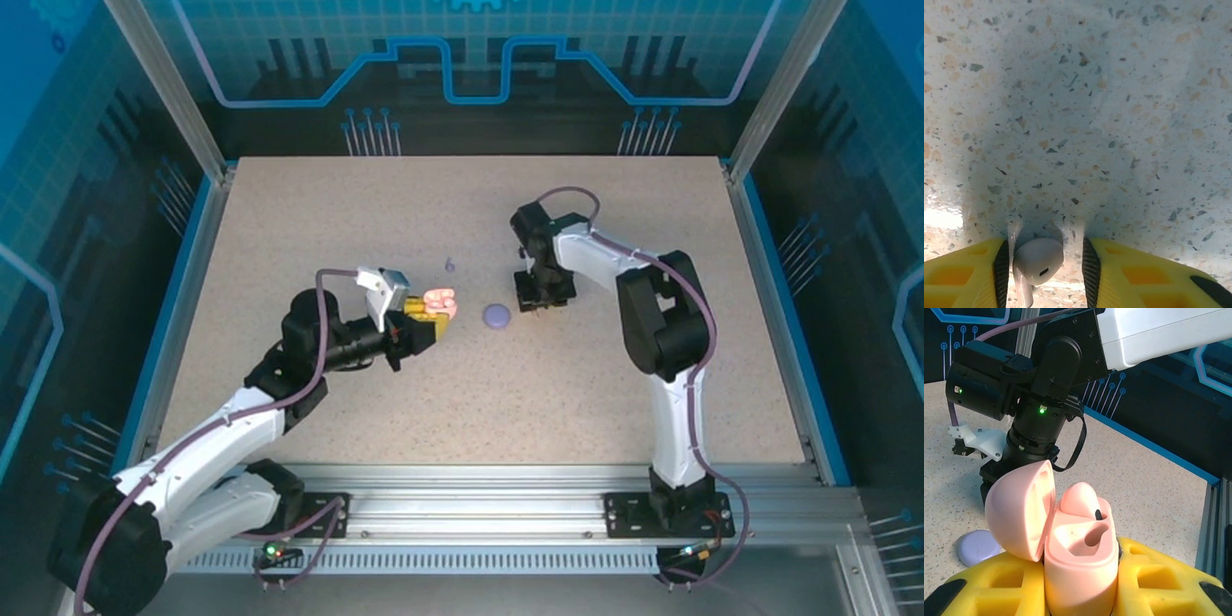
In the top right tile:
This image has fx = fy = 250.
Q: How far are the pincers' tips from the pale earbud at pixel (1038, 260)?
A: Right now, the pale earbud at pixel (1038, 260) is 9 millimeters from the gripper tips.
